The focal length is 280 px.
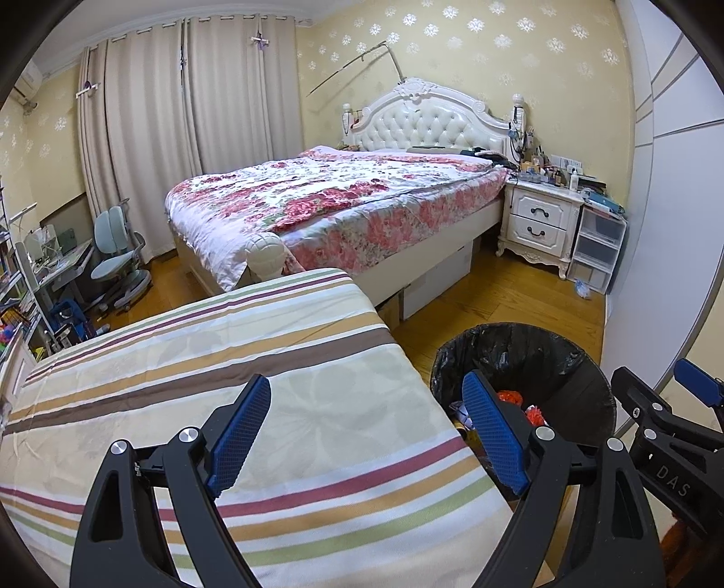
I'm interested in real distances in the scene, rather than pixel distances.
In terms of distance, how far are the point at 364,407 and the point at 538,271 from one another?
5.989 ft

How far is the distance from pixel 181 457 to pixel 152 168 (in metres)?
2.906

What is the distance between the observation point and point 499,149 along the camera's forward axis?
66.35 inches

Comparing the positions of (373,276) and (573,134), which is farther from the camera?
(573,134)

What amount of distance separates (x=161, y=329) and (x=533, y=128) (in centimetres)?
234.6

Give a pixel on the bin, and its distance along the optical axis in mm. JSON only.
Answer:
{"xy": [565, 362], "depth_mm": 343}

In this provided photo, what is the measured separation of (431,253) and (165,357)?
3.465 ft

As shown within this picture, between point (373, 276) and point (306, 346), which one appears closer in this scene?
point (306, 346)

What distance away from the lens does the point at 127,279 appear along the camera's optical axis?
174.0 centimetres

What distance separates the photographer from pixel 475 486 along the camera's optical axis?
157 mm

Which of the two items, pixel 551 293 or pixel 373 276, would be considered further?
pixel 551 293

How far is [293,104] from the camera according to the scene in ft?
8.341

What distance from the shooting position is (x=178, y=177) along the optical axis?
6.614 ft

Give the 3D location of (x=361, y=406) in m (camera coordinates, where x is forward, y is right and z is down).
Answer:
(0.225, -0.004, 0.087)

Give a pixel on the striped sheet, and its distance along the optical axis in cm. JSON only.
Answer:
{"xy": [226, 362], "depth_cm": 27.2}

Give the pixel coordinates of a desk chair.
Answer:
(118, 258)

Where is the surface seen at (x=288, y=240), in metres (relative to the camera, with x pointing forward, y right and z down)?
(0.642, -0.186, -0.154)

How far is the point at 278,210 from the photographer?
0.727 metres

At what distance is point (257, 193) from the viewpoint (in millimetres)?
995

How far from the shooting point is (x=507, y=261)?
1714mm
